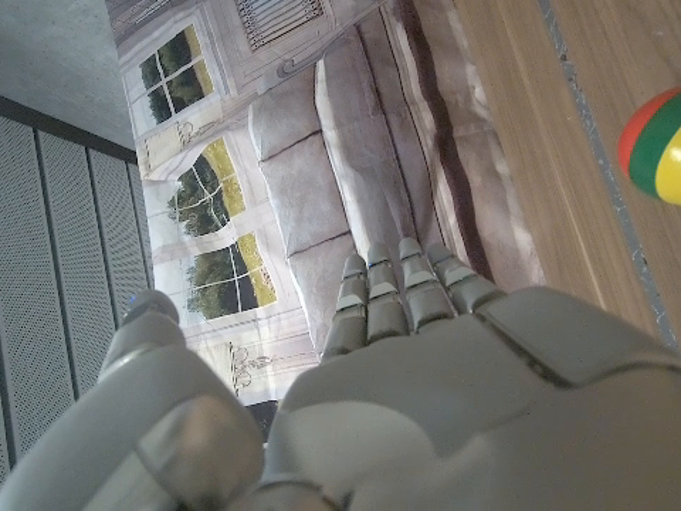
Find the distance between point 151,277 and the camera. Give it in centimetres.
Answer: Depth: 164.1 centimetres.
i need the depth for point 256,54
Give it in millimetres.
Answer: The depth is 750 millimetres.
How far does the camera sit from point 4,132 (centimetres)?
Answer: About 125.0 centimetres from the camera.
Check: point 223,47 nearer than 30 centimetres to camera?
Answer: no
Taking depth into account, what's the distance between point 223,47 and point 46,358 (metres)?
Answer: Roughly 1.146 metres in a straight line.
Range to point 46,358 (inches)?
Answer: About 45.1 inches from the camera.
